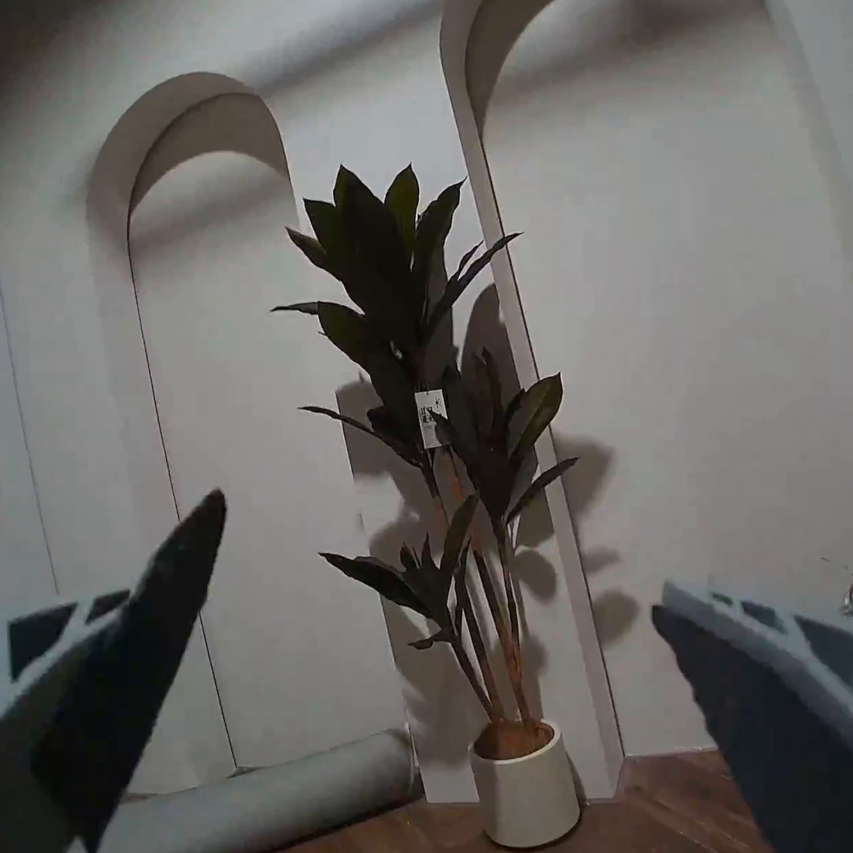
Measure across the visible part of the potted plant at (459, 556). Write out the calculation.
Actual span ≈ 143.9 cm
Edges: (389, 188), (514, 845)
Apparent span = √((514 - 389)² + (845 - 188)²) = 669 px
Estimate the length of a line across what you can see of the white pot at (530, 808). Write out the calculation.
Actual span ≈ 21.4 cm
Edges: (479, 800), (573, 777)
Apparent span = √((573 - 479)² + (800 - 777)²) = 97 px
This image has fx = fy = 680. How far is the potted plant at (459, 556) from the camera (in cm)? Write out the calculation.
Depth = focal length · actual span / apparent span = 680 · 143.9 / 669 = 146.3 cm
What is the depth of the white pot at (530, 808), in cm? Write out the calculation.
Depth = focal length · actual span / apparent span = 680 · 21.4 / 97 = 150.0 cm
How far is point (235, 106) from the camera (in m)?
2.107
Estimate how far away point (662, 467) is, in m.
1.668
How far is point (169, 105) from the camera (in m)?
2.103
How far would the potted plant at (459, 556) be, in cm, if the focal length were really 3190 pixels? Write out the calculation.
Depth = focal length · actual span / apparent span = 3190 · 143.9 / 669 = 686.2 cm
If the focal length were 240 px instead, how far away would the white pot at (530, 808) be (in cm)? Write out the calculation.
Depth = focal length · actual span / apparent span = 240 · 21.4 / 97 = 52.9 cm
